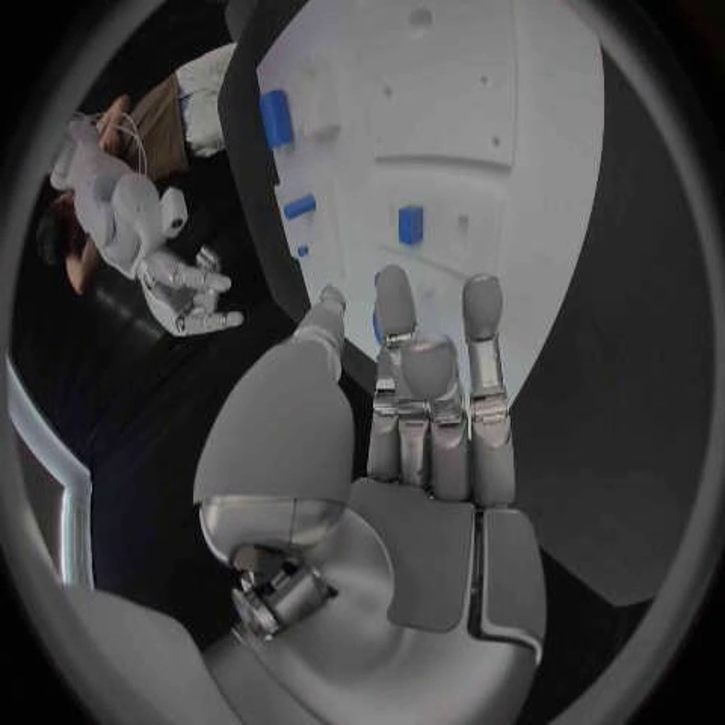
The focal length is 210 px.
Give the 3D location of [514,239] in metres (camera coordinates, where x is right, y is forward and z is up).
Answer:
(0.094, 0.105, 0.064)

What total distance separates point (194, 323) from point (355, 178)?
253mm

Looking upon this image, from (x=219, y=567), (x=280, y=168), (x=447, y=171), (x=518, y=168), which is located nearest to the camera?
(x=518, y=168)

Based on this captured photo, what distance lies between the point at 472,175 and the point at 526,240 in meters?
0.05

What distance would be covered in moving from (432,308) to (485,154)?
0.12 m

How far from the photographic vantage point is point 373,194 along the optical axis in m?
0.17

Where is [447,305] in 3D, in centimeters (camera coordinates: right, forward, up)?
(7.3, 17.8, 4.2)

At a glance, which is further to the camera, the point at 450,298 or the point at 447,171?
the point at 450,298

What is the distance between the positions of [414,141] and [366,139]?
0.169 feet

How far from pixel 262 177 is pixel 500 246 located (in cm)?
42.6

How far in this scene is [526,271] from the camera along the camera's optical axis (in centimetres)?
10.9

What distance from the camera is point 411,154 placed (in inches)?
4.74

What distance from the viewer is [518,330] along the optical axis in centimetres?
13.6

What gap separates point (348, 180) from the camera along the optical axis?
7.04 inches

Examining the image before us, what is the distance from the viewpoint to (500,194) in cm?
9.7

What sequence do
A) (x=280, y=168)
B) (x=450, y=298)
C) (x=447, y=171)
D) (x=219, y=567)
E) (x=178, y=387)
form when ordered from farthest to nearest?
(x=178, y=387) → (x=219, y=567) → (x=280, y=168) → (x=450, y=298) → (x=447, y=171)

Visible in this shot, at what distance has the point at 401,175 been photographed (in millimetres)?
140

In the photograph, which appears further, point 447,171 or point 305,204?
point 305,204

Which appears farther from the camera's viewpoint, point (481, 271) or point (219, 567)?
point (219, 567)

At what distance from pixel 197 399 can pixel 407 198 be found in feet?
3.71

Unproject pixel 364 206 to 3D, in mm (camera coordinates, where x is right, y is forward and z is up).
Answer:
(-2, 183, 123)

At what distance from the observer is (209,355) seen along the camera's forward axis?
1.01 meters

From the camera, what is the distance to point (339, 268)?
0.27 meters
